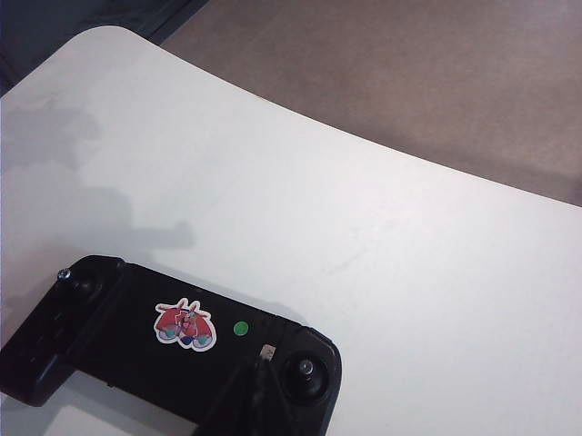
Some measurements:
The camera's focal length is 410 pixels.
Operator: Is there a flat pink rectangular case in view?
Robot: no
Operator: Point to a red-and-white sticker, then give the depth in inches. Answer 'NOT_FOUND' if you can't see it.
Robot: (184, 325), 11 inches
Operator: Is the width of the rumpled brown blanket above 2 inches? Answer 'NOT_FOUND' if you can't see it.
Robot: NOT_FOUND
